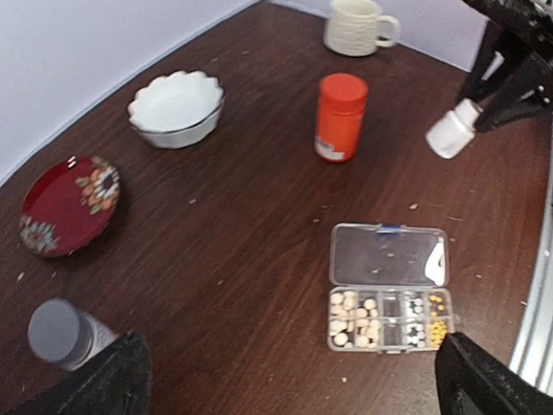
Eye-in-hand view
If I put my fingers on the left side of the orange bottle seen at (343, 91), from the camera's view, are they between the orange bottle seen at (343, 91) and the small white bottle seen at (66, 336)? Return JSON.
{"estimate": "yes"}
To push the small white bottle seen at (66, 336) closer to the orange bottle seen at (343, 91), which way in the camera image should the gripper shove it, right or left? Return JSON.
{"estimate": "right"}
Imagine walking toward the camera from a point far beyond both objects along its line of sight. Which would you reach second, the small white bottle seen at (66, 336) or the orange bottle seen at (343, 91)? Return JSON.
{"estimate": "the small white bottle"}
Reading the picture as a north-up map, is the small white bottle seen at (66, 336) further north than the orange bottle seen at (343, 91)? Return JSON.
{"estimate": "no"}
